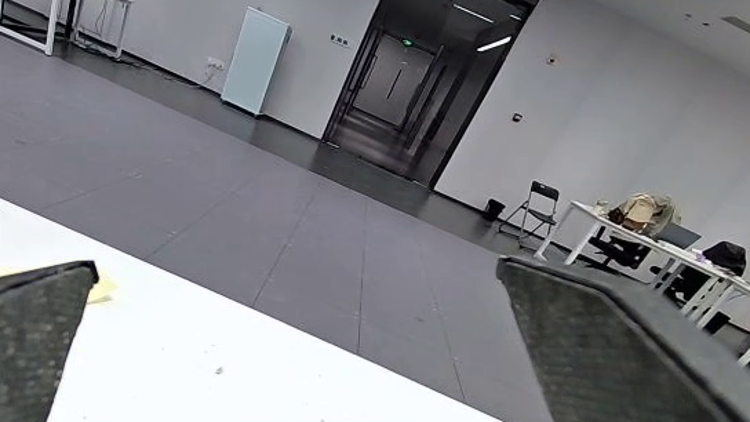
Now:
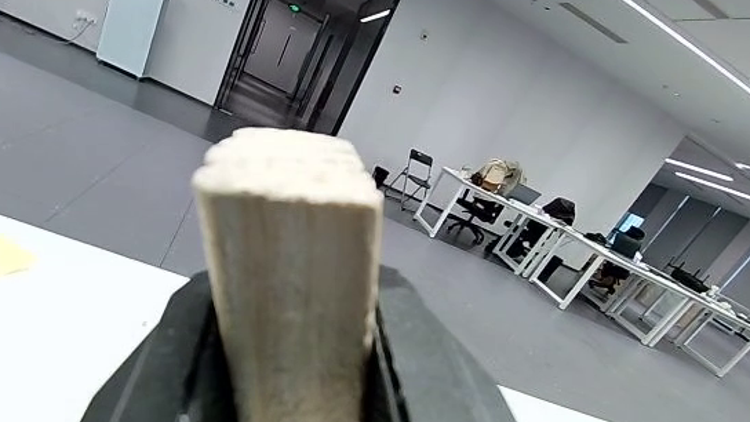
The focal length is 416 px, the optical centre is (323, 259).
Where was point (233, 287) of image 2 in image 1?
moved
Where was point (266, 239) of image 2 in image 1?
moved
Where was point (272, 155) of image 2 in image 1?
moved
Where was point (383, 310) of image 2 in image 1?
moved
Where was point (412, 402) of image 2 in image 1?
out of view
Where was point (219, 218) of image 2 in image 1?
moved
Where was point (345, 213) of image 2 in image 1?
moved
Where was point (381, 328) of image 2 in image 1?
moved
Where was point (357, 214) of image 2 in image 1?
moved
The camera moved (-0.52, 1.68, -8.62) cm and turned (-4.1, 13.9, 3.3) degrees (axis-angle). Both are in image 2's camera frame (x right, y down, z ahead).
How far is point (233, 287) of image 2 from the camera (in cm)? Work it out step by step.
Same point in image 1: it moved, so can't triangulate
Estimated depth ≈ 5.9 cm
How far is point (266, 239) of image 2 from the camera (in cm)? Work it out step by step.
Same point in image 1: it moved, so can't triangulate
Estimated depth ≈ 5.6 cm
